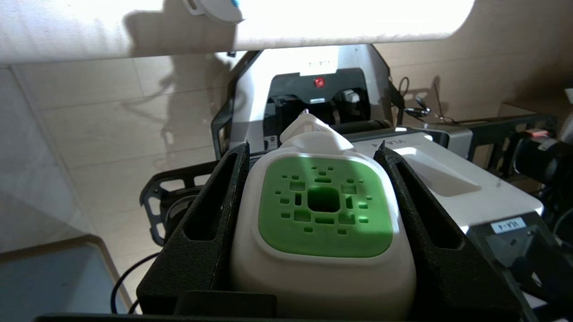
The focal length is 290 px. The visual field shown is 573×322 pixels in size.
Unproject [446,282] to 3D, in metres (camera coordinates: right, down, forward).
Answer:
(0.035, 0.026, 0.063)

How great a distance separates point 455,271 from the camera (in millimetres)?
66

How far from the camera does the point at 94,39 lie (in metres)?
0.211

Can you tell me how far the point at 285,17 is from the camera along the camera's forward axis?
9.52 inches

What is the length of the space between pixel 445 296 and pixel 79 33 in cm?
26.4

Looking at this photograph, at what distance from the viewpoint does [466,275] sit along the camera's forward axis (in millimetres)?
65

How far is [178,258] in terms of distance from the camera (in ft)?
0.224

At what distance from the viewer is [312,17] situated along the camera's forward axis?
248mm

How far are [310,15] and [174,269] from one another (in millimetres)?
240

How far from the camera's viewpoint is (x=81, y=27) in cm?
20.6

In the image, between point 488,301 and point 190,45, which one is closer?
point 488,301

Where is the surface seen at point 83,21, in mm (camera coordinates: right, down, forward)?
(-145, -102, 205)

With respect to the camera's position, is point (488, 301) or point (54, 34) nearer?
point (488, 301)

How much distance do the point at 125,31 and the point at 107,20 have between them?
0.013 m

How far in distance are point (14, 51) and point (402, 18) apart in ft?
1.023

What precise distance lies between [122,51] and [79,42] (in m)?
0.027

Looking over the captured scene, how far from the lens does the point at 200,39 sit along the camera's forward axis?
0.759 ft

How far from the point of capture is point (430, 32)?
293mm

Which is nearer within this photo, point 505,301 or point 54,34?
point 505,301

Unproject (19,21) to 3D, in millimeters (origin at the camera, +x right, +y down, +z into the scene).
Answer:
(-182, -98, 196)

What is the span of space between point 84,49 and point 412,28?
0.283 metres
